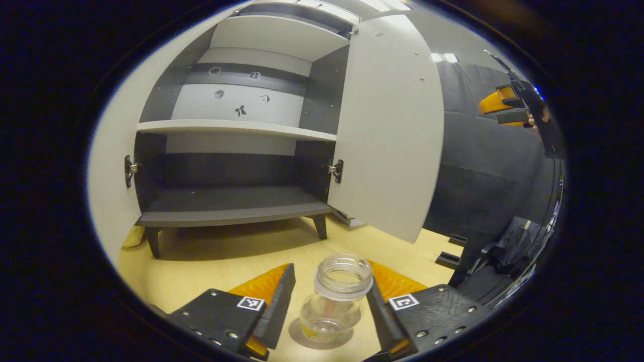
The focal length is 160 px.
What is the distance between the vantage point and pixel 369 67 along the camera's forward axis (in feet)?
0.964

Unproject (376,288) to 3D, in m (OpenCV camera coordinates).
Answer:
(0.040, 0.088, 0.090)

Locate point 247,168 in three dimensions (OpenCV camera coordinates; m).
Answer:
(-0.264, -0.062, 0.529)

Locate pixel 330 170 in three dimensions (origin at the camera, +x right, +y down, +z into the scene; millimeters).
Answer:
(23, -38, 405)

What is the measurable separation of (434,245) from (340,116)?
605mm

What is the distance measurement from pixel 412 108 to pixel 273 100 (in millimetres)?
503

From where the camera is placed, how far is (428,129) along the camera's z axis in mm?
218

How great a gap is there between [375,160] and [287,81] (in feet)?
1.739

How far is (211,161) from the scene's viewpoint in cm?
45.0

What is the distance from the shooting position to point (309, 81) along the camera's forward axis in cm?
55.6

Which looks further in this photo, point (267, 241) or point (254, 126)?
point (267, 241)

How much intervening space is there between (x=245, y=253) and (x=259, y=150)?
390mm

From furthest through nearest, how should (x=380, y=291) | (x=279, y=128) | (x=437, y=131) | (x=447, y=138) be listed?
(x=447, y=138)
(x=279, y=128)
(x=437, y=131)
(x=380, y=291)

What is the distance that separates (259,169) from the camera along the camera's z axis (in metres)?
0.555

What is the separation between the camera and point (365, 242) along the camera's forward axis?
1.563 feet

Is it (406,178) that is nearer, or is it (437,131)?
(437,131)

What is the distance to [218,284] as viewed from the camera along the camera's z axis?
0.216 metres

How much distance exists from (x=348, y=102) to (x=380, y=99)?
0.104 meters

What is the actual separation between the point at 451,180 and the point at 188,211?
4.273ft

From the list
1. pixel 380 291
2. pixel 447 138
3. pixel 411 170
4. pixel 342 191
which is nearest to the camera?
pixel 380 291

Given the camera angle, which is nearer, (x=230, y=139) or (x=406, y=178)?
(x=406, y=178)

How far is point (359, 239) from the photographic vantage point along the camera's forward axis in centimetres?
49.7

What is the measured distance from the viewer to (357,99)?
343 millimetres
